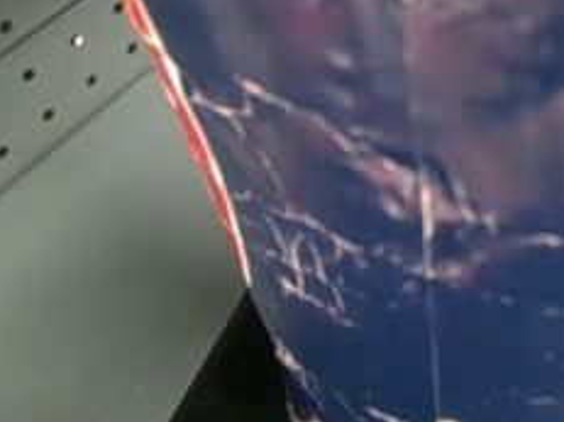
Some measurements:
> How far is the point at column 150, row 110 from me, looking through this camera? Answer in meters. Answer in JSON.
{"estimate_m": 0.392}
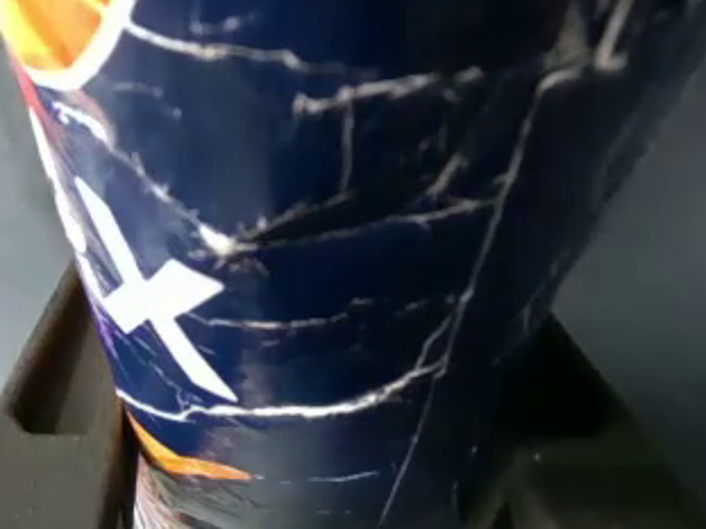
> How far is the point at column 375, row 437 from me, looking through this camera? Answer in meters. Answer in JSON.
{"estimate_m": 0.076}
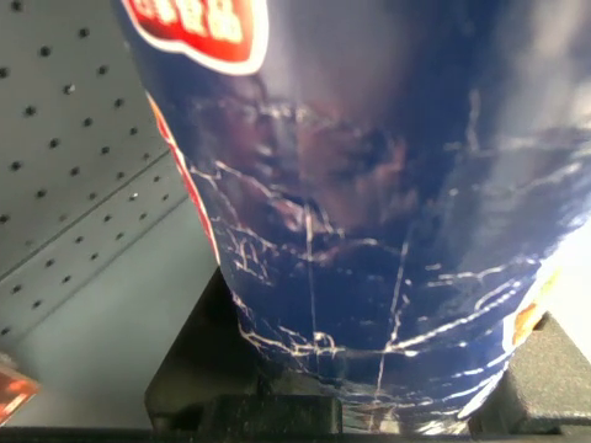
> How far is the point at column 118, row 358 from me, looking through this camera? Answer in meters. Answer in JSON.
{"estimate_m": 0.291}
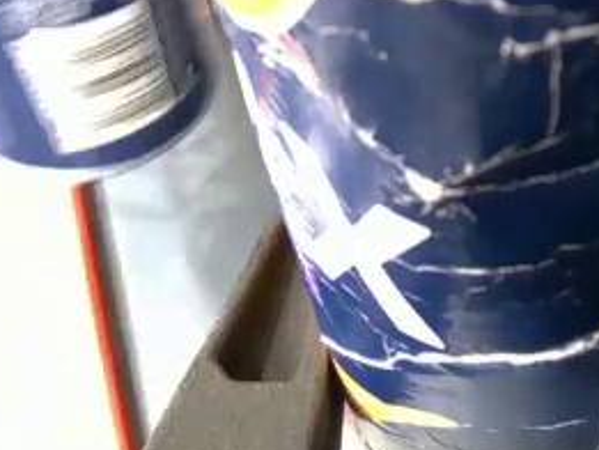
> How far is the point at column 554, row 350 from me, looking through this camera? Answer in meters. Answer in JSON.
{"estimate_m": 0.066}
